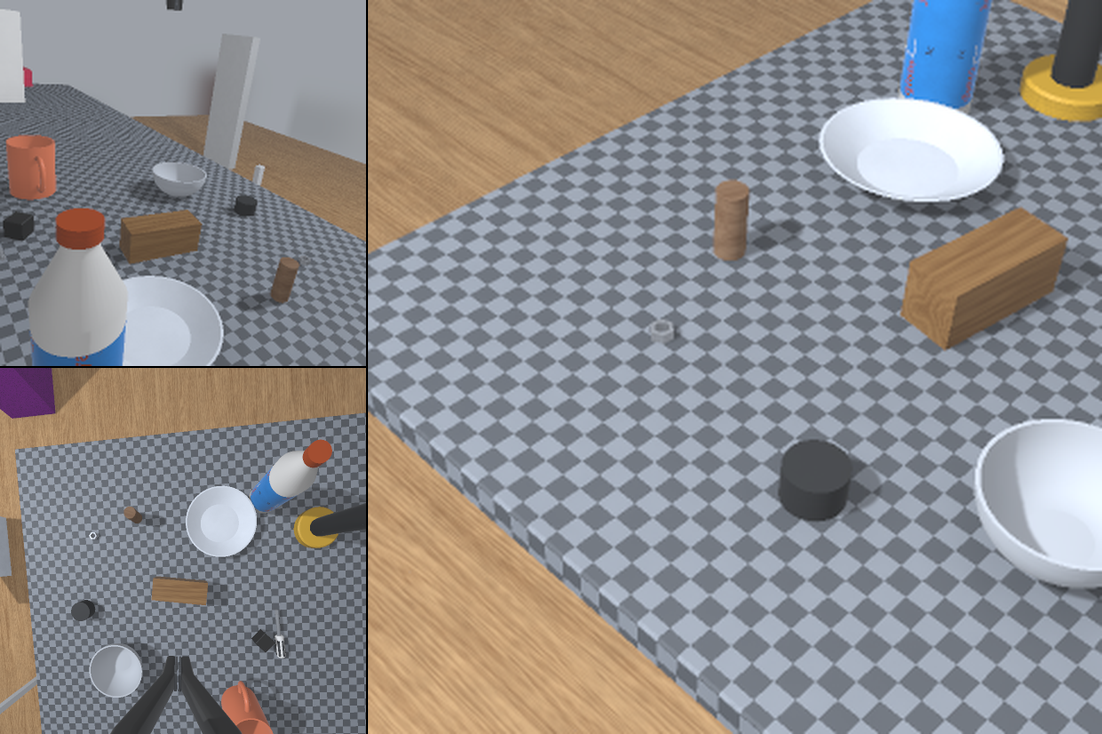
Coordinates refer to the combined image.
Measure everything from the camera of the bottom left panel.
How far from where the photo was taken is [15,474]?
4.931 feet

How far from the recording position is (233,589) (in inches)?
18.81

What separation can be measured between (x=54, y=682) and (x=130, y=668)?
20.3cm

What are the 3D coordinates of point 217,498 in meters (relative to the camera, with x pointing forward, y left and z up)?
(0.480, -0.077, 0.115)

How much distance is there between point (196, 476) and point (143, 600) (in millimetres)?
321

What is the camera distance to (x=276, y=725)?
1.502ft

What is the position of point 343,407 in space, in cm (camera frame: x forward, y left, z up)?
(144.0, -103.8, 91.8)

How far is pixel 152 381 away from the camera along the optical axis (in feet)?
4.909

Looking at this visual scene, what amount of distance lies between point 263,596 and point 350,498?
0.293 m

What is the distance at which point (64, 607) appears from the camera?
0.490 metres

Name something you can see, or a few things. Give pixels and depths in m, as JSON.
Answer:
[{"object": "block", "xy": [179, 590], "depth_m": 0.430}, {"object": "bottle", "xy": [289, 476], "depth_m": 0.323}, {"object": "screwdriver", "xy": [279, 639], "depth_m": 0.450}, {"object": "cylinder", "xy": [132, 515], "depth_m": 0.434}, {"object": "bowl", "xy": [115, 670], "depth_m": 0.473}, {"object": "plate", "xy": [221, 521], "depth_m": 0.483}]

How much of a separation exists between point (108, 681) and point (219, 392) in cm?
175.4

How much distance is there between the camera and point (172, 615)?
0.480 m

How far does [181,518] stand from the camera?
0.491 meters

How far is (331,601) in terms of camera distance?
1.538 feet
